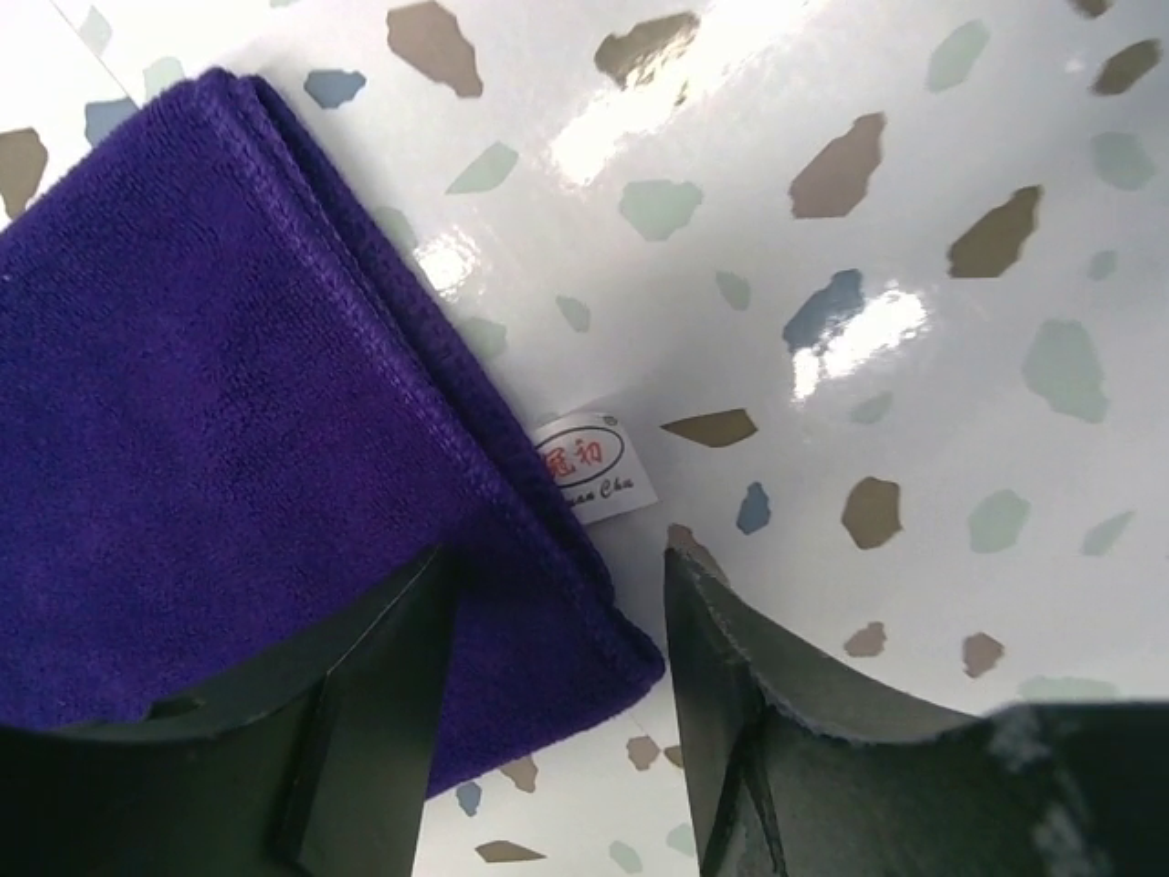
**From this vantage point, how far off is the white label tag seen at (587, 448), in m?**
about 0.151 metres

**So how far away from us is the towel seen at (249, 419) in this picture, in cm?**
about 14.4 centimetres

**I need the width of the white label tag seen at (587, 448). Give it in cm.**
about 1.8 centimetres

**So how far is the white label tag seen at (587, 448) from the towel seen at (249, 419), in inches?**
about 2.7 inches

